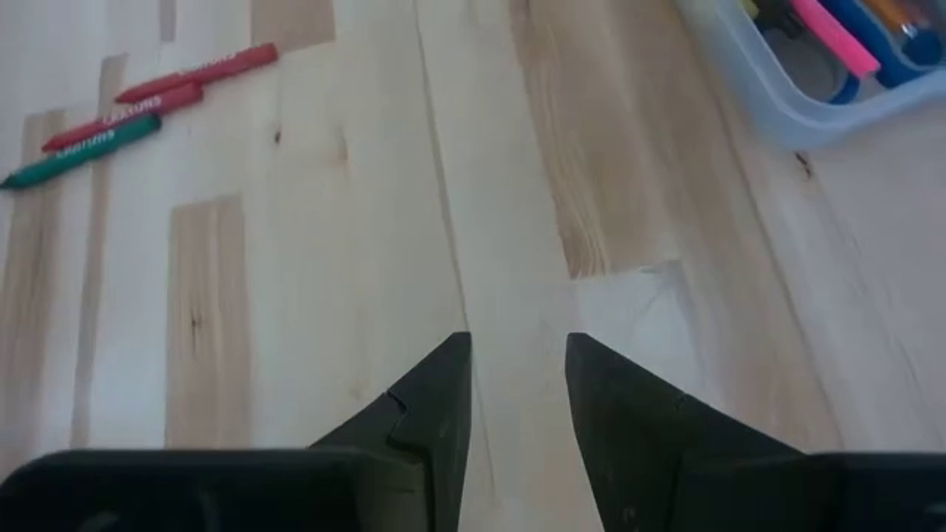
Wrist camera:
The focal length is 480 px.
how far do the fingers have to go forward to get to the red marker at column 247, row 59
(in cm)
17.1 centimeters
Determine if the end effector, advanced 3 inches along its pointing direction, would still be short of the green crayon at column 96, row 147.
yes
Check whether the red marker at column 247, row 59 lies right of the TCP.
no
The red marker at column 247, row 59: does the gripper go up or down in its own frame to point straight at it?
up
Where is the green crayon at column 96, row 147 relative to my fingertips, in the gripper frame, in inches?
7.9 inches to the left, 1.2 inches up and 5.9 inches forward
